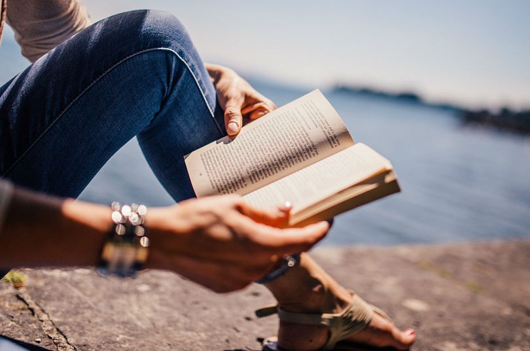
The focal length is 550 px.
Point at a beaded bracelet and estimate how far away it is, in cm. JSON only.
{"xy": [125, 242], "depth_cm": 43.1}
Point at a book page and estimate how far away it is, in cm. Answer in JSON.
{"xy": [269, 148], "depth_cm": 60.0}
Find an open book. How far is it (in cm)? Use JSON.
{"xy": [295, 163], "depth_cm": 58.7}
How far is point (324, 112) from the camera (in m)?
0.615
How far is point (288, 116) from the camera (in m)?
0.628
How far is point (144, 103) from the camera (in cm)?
61.5
